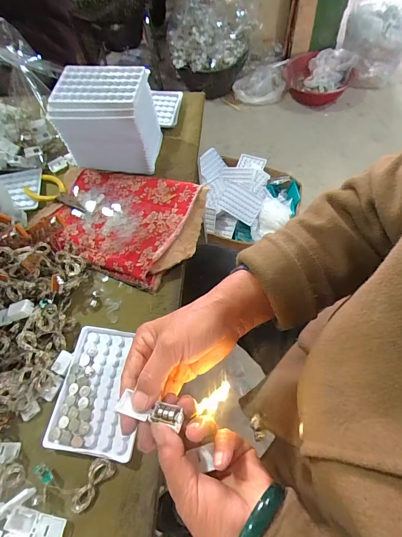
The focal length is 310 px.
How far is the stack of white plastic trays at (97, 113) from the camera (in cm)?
47.0
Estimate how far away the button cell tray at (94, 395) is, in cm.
34.1
